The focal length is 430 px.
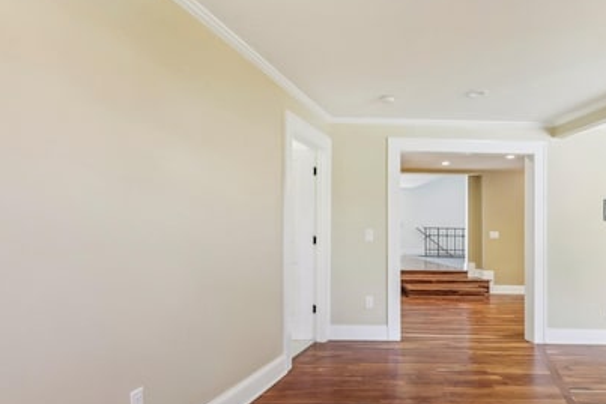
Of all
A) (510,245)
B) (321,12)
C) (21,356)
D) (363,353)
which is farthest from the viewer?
(510,245)

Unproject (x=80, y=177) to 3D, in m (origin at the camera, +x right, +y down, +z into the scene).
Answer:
(-0.83, -0.09, 1.61)

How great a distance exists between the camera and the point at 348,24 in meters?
2.38

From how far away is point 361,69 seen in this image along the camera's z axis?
307 cm

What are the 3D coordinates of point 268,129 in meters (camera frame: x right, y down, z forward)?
(-0.25, -0.52, 3.17)

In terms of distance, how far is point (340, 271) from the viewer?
14.6ft

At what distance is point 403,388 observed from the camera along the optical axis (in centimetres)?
307

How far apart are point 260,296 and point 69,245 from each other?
162cm

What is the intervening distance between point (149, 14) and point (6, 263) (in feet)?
4.06

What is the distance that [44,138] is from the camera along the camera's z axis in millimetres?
1477

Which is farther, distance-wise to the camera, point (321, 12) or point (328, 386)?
point (328, 386)

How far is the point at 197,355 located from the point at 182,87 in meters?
1.41

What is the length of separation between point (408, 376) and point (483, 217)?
19.0ft

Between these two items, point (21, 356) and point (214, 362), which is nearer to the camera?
point (21, 356)

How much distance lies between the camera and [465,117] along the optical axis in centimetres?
433

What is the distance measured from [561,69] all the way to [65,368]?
133 inches

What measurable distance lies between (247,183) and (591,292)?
12.6 ft

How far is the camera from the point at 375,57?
9.30 ft

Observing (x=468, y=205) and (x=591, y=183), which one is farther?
(x=468, y=205)

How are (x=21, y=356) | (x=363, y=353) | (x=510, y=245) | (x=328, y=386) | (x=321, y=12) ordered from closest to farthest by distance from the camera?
(x=21, y=356) → (x=321, y=12) → (x=328, y=386) → (x=363, y=353) → (x=510, y=245)

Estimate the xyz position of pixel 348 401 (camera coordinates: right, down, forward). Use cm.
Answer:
(31, 138, 284)

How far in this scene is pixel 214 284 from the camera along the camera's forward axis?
2444 mm

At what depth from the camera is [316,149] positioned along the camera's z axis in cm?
434
